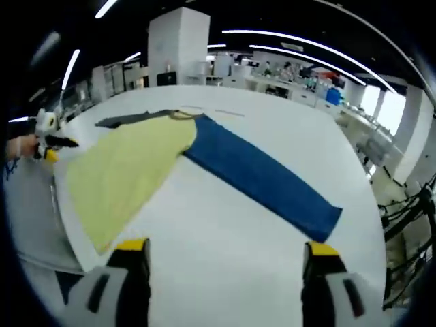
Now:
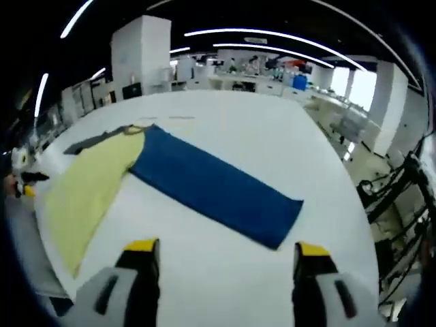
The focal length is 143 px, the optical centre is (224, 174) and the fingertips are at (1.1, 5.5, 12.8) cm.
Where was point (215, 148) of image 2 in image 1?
[268, 147]
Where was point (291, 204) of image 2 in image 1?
[331, 210]
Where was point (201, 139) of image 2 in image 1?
[250, 135]
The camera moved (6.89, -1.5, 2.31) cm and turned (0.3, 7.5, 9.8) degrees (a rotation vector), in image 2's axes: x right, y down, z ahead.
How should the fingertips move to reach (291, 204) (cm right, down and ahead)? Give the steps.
Same point in image 1: (331, 210)
Lens distortion: too large to triangulate
Depth ≈ 19.6 cm
Right of the camera ≈ 10.0 cm
Down from the camera ≈ 4.4 cm
Offset = (right, down, depth) − fingertips = (10.0, 4.4, 19.6) − (1.1, 5.5, 12.8) = (8.9, -1.1, 6.8) cm
Is that point where the fingertips would close? no
